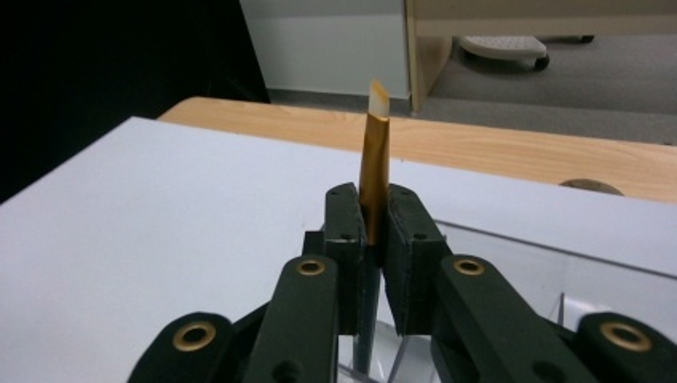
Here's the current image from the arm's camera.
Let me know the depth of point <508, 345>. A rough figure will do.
around 5 cm
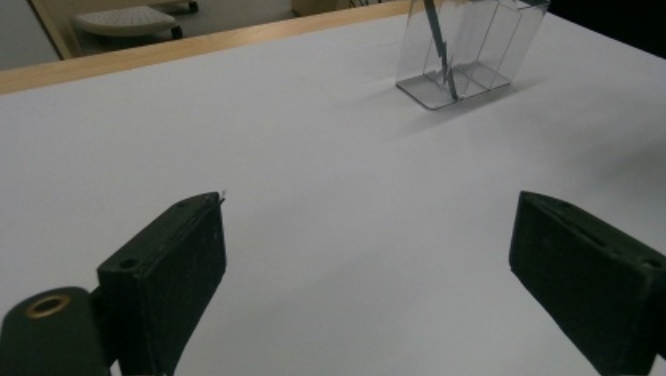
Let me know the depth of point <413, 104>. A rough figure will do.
around 35 cm
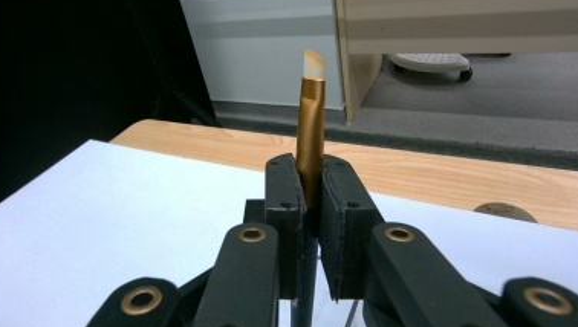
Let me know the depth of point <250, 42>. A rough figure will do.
around 144 cm
